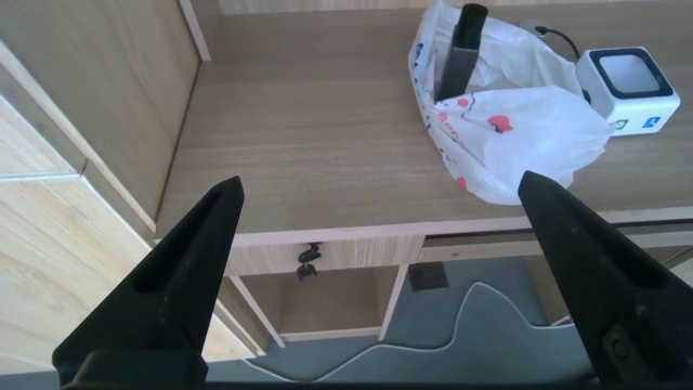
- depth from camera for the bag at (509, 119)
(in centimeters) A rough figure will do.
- 36 centimeters.
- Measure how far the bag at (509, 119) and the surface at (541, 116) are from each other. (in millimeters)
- That's roughly 29 millimeters.
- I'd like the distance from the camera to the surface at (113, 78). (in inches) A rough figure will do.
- I'd estimate 14 inches.
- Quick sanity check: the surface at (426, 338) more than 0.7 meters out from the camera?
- Yes
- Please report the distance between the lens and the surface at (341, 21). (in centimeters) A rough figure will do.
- Roughly 65 centimeters from the viewpoint.
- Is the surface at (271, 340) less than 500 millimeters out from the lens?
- No
